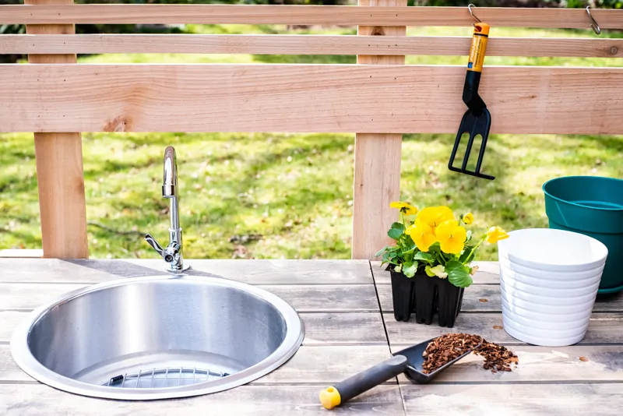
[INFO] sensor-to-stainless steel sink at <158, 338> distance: 1.8 m
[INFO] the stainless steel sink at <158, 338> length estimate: 0.5 m
